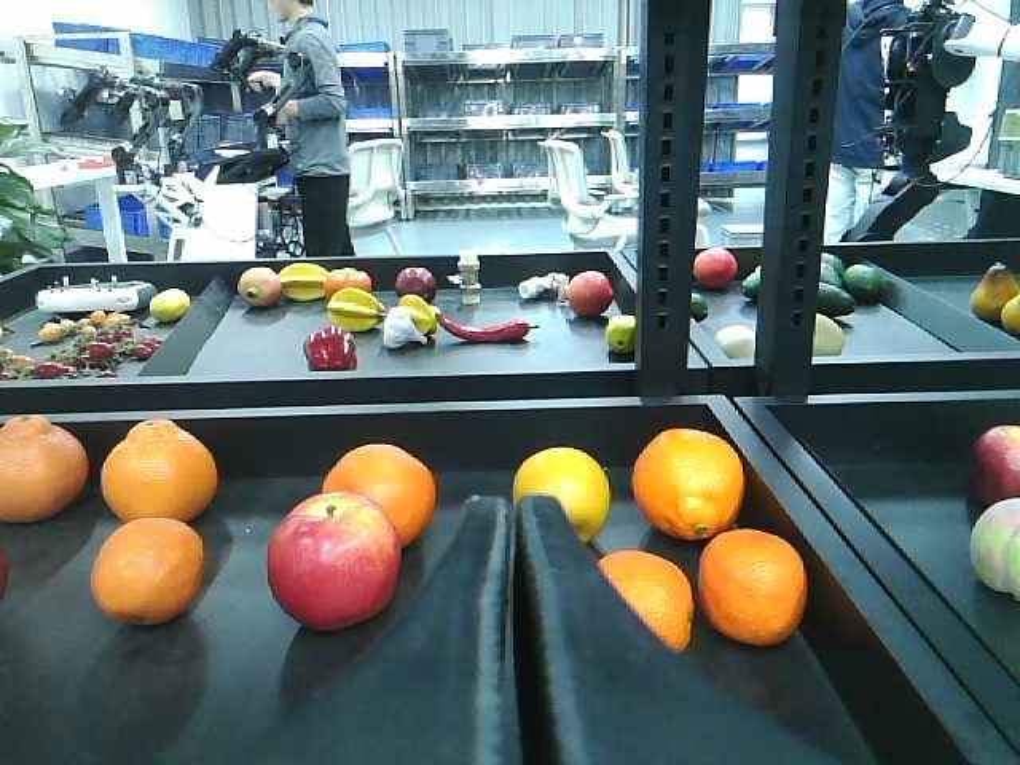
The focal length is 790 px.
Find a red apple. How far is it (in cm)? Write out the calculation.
Location: (332, 558)
Edge pixels: (335, 493), (335, 628)
Size in the image = 628 - 493 = 135 px
Physical size ≈ 9.6 cm
Distance = focal length * physical size / size in the image = 790 * 9.6 / 135 = 56.2 cm
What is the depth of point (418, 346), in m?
1.13
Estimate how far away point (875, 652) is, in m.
0.46
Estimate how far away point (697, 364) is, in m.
0.92
